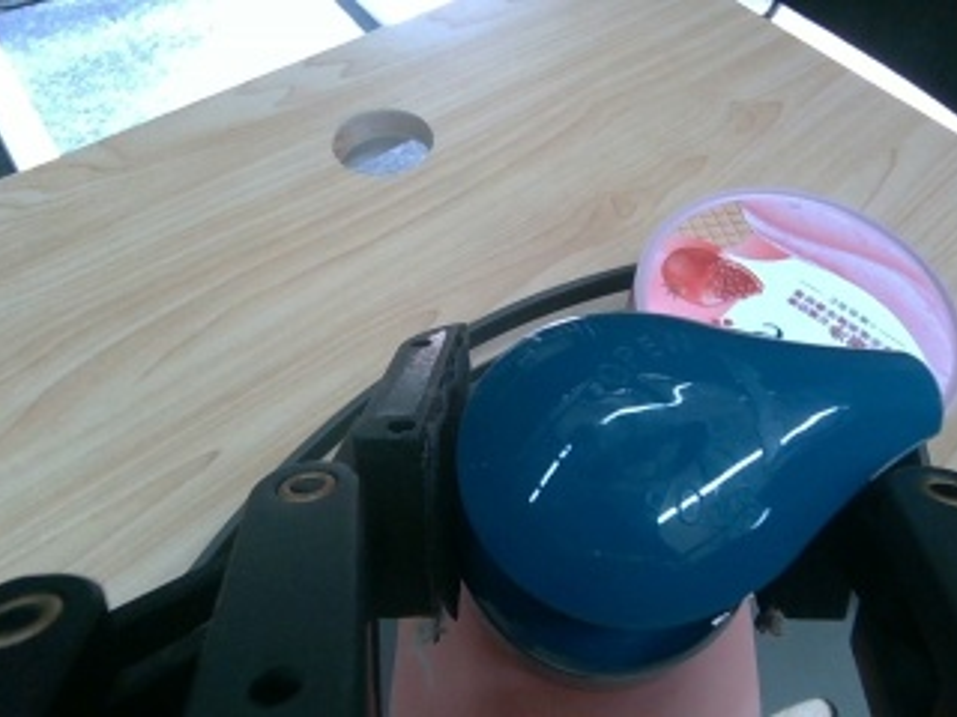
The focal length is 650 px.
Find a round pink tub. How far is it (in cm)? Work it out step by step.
Pixel: (853, 282)
Opposite edges: (659, 232), (954, 322)
Apparent size = √((954 − 659)² + (322 − 232)²) = 308 px
Real size ≈ 8.9 cm
Depth = focal length × real size / apparent size = 650 × 8.9 / 308 = 18.8 cm
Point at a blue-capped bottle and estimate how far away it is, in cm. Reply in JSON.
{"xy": [674, 461], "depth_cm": 7.3}
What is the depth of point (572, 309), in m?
0.25
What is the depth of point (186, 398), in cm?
24.4
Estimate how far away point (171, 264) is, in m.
0.28
